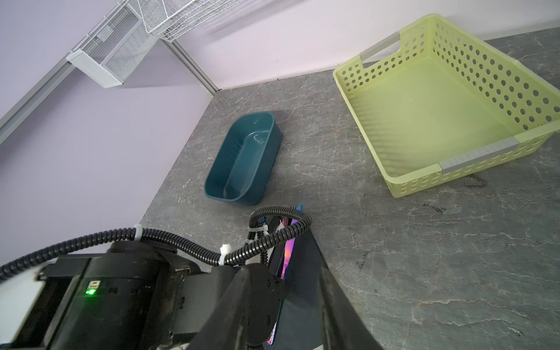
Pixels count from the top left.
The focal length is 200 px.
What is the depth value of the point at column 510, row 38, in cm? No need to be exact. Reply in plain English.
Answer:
The point at column 510, row 38 sits 37 centimetres from the camera.
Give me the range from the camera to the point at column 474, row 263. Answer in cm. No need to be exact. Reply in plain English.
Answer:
Measured from the camera, the point at column 474, row 263 is 26 centimetres away.
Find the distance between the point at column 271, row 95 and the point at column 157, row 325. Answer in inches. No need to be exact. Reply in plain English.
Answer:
Going straight from the point at column 271, row 95 to the point at column 157, row 325 covers 24 inches.
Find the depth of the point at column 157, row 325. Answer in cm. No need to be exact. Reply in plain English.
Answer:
Looking through the camera, the point at column 157, row 325 is about 16 centimetres away.
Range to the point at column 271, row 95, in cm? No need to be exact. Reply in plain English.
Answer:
The point at column 271, row 95 is at a depth of 67 centimetres.
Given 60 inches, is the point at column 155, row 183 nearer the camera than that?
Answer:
yep
